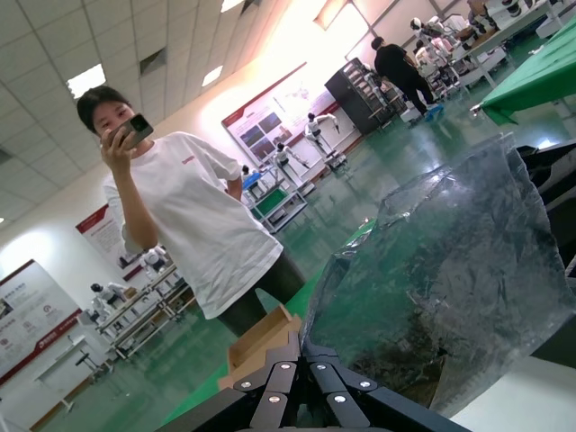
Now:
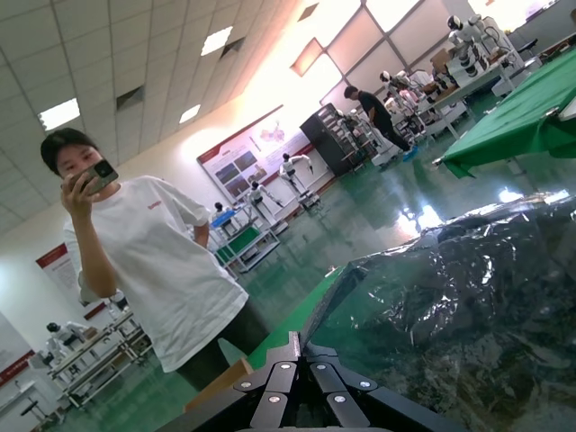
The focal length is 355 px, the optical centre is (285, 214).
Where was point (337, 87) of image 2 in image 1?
[363, 40]
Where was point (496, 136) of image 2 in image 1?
[543, 76]
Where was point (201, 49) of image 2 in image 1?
[220, 4]
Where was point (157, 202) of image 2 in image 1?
[191, 157]
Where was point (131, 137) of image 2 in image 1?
[156, 102]
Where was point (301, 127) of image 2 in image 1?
[325, 85]
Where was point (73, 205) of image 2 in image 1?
[113, 160]
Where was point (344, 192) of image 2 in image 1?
[371, 151]
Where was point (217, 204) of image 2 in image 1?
[243, 167]
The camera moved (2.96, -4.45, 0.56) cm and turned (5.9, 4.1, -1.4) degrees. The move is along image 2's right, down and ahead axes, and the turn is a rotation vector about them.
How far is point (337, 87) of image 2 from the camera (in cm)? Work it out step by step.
Match in image 1: (363, 40)
Lens distortion: small
Without the rotation = (363, 40) rotated by (-5.9, -4.1, 1.4) degrees = (338, 87)
Shift in x = 338 − 337 = 1 px, too small to triangulate
Depth by eye ≈ 933.4 cm
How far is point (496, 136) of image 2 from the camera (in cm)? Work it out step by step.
Match in image 1: (543, 76)
Lens distortion: small
Without the rotation = (543, 76) rotated by (-5.9, -4.1, 1.4) degrees = (501, 127)
Shift in y = 127 − 136 = -9 px, too small to triangulate
Depth by eye ≈ 157.2 cm
